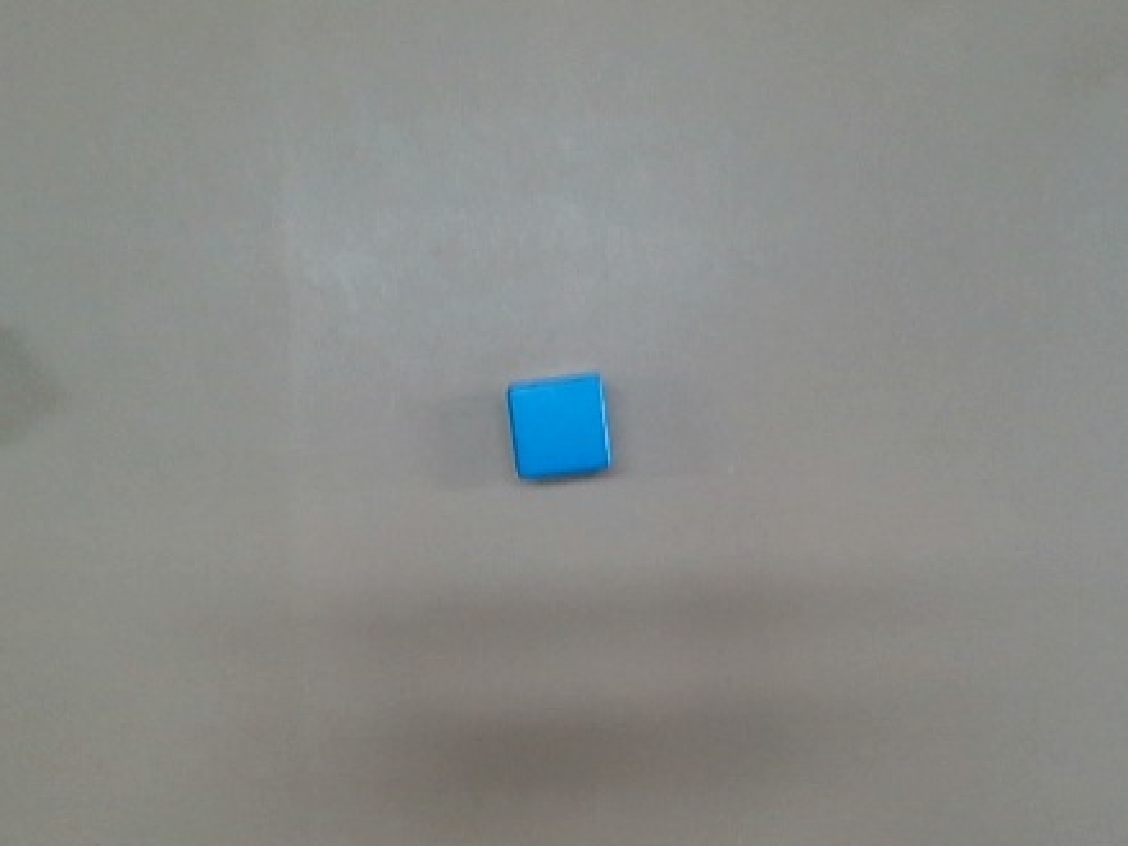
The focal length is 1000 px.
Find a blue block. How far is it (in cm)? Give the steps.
Position in the image: (557, 416)
Edge pixels: (554, 381), (566, 475)
Span in pixels = √((566 - 554)² + (475 - 381)²) = 95 px
Physical span ≈ 4.9 cm
Depth = focal length · physical span / span in pixels = 1000 · 4.9 / 95 = 51.6 cm
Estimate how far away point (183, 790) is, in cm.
60.3
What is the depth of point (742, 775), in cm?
60.2
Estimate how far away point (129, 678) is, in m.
0.59
